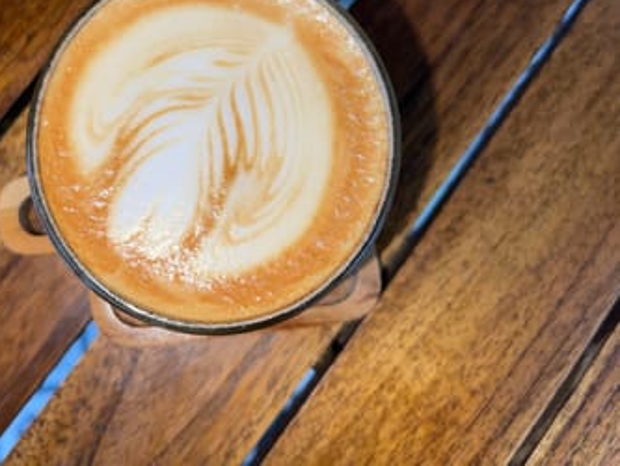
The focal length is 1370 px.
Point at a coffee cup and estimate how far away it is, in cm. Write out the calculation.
Position in the image: (211, 153)
Edges: (17, 250), (378, 60)
Apparent span = √((378 - 17)² + (250 - 60)²) = 408 px
Physical span ≈ 9.9 cm
Distance = focal length · physical span / apparent span = 1370 · 9.9 / 408 = 33.2 cm
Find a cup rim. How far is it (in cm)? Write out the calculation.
Position in the image: (280, 312)
Edges: (41, 219), (395, 95)
Apparent span = √((395 - 41)² + (219 - 95)²) = 375 px
Physical span ≈ 9.1 cm
Distance = focal length · physical span / apparent span = 1370 · 9.1 / 375 = 33.2 cm
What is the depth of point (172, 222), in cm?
33.1
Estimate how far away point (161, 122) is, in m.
0.332
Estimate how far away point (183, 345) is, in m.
0.372
